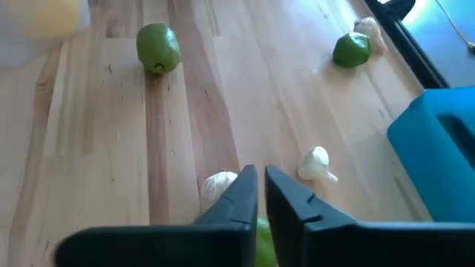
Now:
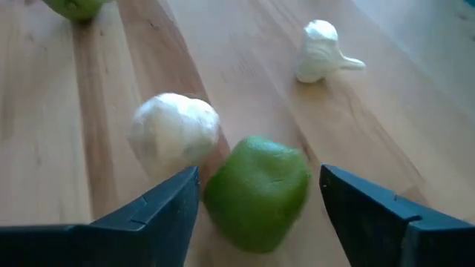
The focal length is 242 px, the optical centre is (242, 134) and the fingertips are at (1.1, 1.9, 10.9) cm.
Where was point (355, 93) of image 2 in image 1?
[328, 194]
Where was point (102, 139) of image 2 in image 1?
[161, 175]
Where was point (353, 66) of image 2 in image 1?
[332, 179]
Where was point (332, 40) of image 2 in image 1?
[325, 165]
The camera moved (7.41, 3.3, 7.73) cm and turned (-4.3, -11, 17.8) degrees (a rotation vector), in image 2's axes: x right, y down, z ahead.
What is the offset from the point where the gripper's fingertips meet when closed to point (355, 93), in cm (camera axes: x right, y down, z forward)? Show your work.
Match in image 1: (328, 194)
Lens distortion: small
Without the rotation = (328, 194) rotated by (4.3, 11, -17.8) degrees = (396, 141)
Disparity in y = 141 − 93 = 48 px
Pixels from centre = 141 − 134 = 7 px
Depth = (focal length × move down − pixels from centre × move ahead) / disparity = (242 × 3.3 − 7 × 7.73) / 48 = (798.6 − 54.11) / 48 = 744.49 / 48 = 15.5 cm
Right of the camera = (x − centre x) × depth / focal length = (355 − 242) × 15.5 / 242 = 7.2 cm
Down from the camera = (y − centre y) × depth / focal length = (93 − 134) × 15.5 / 242 = -2.6 cm
From the fingertips = (right, down, depth) − fingertips = (7.2, -2.6, 15.5) − (1.1, 1.9, 10.9) = (6.1, -4.5, 4.6) cm
Would the fingertips close on that exact spot? no
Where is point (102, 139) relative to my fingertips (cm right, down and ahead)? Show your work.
Match in image 1: (161, 175)
Lens distortion: small
Without the rotation = (161, 175) rotated by (4.3, 11, -17.8) degrees = (223, 170)
Disparity in x = 223 − 102 = 121 px
Pixels from centre = 223 − 242 = -19 px
Depth = (focal length × move right − pixels from centre × move ahead) / disparity = (242 × 7.41 − (-19) × 7.73) / 121 = (1793.22 − (-146.87)) / 121 = 1940.09 / 121 = 16.0 cm
Right of the camera = (x − centre x) × depth / focal length = (102 − 242) × 16.0 / 242 = -9.3 cm
Down from the camera = (y − centre y) × depth / focal length = (139 − 134) × 16.0 / 242 = 0.3 cm
From the fingertips = (right, down, depth) − fingertips = (-9.3, 0.3, 16.0) − (1.1, 1.9, 10.9) = (-10.4, -1.6, 5.1) cm
Would the fingertips close on that exact spot? no
